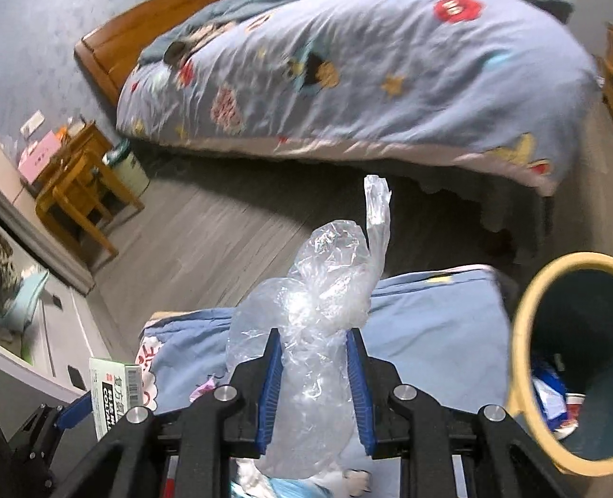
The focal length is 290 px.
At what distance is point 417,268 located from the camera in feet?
1.972

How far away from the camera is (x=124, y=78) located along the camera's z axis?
1.342 metres

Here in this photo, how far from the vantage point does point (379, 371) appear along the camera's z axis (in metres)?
0.084

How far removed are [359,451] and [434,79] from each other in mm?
468

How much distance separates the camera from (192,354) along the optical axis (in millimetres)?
361

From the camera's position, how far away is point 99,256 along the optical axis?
1.149 m

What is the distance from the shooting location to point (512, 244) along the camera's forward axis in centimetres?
54.7

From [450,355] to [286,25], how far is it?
2.239ft

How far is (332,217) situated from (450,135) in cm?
47.5

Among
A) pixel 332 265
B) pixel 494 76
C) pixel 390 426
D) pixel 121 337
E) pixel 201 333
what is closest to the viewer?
pixel 390 426

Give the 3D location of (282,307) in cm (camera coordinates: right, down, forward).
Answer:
(-1.1, 2.7, 13.3)

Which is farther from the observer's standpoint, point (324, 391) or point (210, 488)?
point (324, 391)

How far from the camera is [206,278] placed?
797mm

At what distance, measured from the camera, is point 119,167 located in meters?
1.218

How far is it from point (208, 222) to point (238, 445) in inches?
38.09

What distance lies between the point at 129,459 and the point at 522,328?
0.311m

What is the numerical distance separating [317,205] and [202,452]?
0.794 m

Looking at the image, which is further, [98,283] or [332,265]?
[98,283]

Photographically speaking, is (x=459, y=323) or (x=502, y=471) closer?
(x=502, y=471)

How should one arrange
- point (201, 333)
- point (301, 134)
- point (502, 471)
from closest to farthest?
point (502, 471) → point (201, 333) → point (301, 134)

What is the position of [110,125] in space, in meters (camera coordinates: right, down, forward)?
(-1.303, -0.841, 1.502)

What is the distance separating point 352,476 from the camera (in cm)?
21.9

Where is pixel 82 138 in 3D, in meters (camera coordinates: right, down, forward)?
(-1.197, -0.615, 1.141)
